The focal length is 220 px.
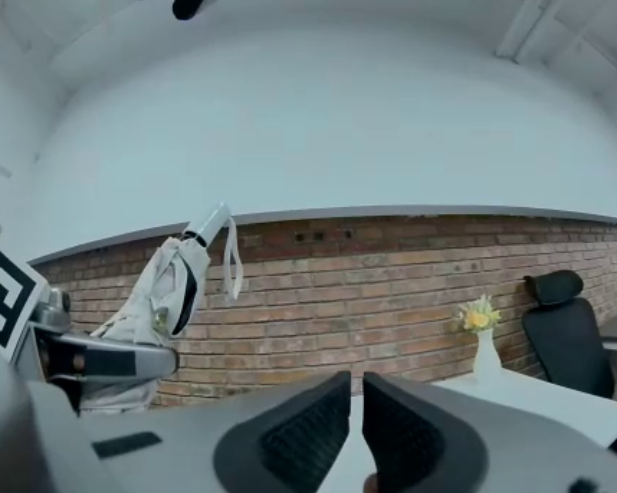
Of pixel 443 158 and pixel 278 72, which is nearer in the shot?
pixel 443 158

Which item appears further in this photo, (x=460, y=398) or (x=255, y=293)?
(x=255, y=293)

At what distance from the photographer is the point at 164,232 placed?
33.85 inches

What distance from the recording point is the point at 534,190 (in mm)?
679

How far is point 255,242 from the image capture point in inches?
35.62

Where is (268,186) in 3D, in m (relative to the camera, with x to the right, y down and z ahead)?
(-0.150, -0.221, 0.804)

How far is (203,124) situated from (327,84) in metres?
0.60

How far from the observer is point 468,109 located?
83.4cm

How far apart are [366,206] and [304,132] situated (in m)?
0.41

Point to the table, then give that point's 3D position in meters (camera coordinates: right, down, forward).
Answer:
(541, 394), at (0.657, 0.429, 0.317)

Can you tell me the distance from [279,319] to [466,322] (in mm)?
694

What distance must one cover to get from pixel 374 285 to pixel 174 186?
90.7 centimetres

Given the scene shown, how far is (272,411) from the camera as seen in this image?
0.07m

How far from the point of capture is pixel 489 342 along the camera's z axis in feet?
1.77

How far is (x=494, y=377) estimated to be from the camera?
1.609ft

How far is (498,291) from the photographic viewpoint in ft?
2.35

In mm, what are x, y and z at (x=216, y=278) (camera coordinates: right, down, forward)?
(-381, 124, 887)

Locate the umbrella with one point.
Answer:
(166, 286)
